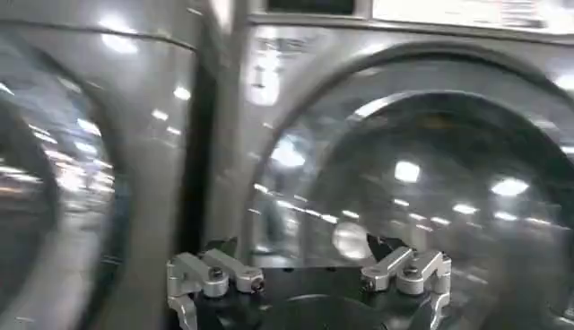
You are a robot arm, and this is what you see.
Q1. At what distance from the camera does point column 61, row 215 appear?
(1) 0.232 meters
(2) 0.414 meters
A1. 2

Q2. Work out how far point column 275, row 81 is from the camera's viewpoint.
(1) 0.286 meters
(2) 0.116 meters
(3) 0.449 meters
(4) 0.182 meters
A2. 3

Q3. What distance is point column 405, row 204 from the camera at?
(1) 0.335 meters
(2) 0.475 meters
(3) 0.236 meters
(4) 0.674 meters
A3. 2

Q4. Depth reading at point column 72, row 138?
(1) 0.420 meters
(2) 0.725 meters
A4. 1

Q5. Is point column 508, row 299 less than 0.2 meters from the camera?
(1) No
(2) Yes
A5. 1

